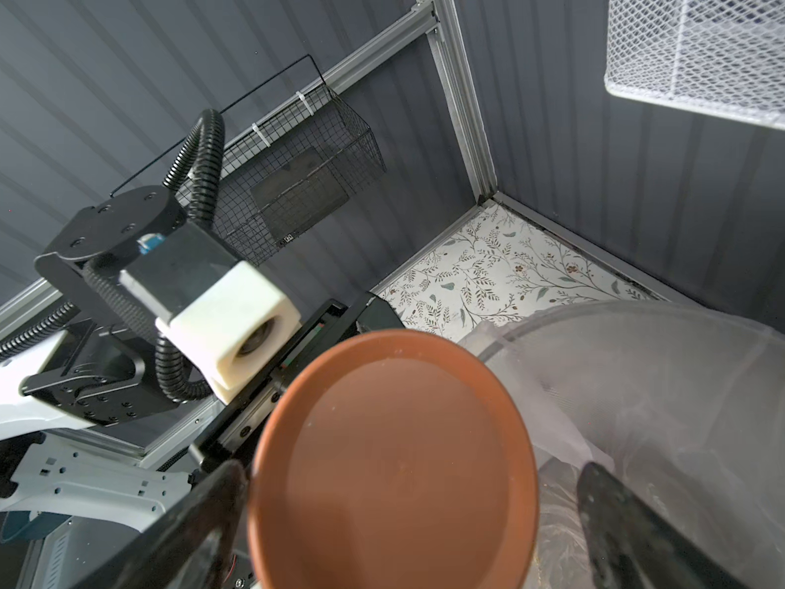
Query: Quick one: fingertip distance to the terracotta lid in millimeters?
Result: The straight-line distance between the gripper tips and the terracotta lid is 8 millimetres.
